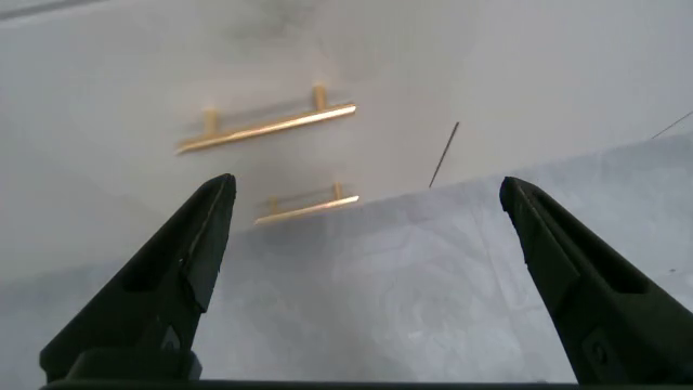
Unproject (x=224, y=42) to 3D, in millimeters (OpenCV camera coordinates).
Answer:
(-85, -105, 247)

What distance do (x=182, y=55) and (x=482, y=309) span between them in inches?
25.19

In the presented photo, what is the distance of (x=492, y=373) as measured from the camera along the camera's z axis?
2.120 ft

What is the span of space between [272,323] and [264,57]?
0.555m

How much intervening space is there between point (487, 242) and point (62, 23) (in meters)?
0.693

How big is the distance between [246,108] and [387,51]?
0.131 metres

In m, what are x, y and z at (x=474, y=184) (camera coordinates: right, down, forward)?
(0.265, -0.018, 0.735)

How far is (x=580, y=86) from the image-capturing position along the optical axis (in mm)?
448

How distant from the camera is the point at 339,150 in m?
0.430

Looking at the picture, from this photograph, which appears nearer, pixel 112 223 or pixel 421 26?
pixel 421 26

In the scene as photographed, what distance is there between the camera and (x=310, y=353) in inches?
26.42

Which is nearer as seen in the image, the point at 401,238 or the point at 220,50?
the point at 220,50

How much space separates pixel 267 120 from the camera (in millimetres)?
339

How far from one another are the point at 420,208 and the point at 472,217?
0.342 feet

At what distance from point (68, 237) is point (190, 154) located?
258 mm

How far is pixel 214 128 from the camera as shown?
328mm

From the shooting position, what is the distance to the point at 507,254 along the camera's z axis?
69.4cm

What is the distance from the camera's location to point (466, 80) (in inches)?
14.54

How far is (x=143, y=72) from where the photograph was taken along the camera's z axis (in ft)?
0.822

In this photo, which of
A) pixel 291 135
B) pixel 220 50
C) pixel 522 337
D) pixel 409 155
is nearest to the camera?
pixel 220 50

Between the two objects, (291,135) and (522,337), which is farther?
(522,337)

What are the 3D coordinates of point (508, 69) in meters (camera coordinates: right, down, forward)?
(0.170, -0.129, 0.372)

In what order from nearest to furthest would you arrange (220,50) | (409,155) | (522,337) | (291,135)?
(220,50) < (291,135) < (409,155) < (522,337)
